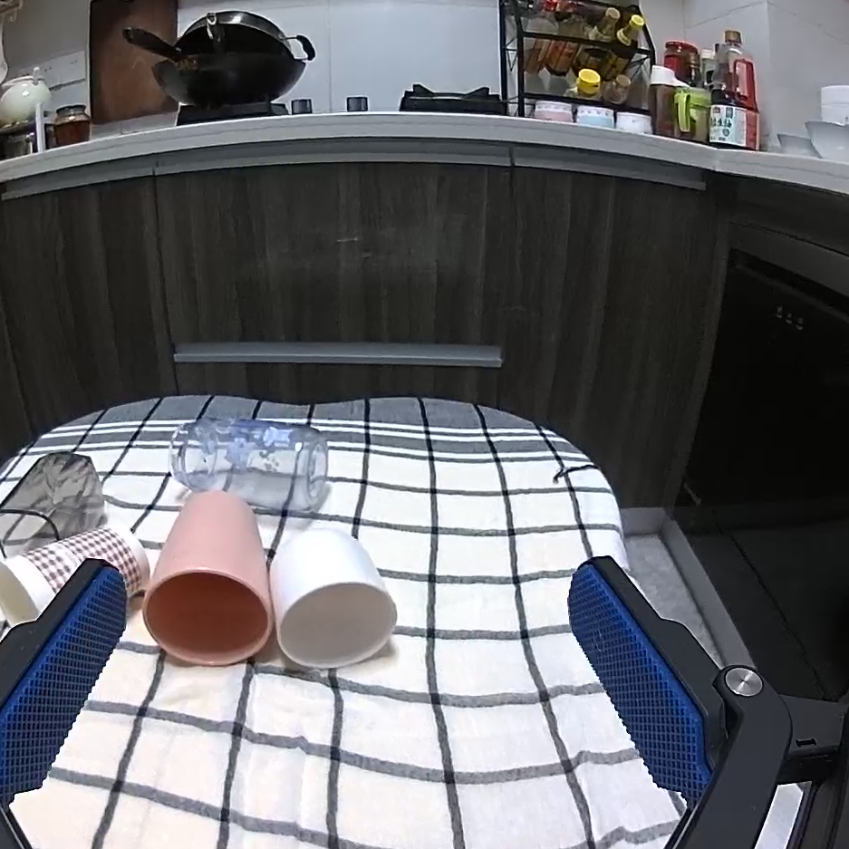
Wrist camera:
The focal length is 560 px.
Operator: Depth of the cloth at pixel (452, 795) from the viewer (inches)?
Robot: 8.7 in or so.
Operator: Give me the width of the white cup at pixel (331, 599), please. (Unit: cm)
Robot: Approximately 6.0 cm.
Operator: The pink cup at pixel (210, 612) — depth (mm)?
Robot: I'd say 318 mm.
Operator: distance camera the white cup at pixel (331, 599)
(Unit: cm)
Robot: 28.3 cm.
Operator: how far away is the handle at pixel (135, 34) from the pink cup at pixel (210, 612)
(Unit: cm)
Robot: About 90.6 cm apart.
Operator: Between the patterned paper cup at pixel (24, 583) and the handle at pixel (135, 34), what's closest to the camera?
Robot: the patterned paper cup
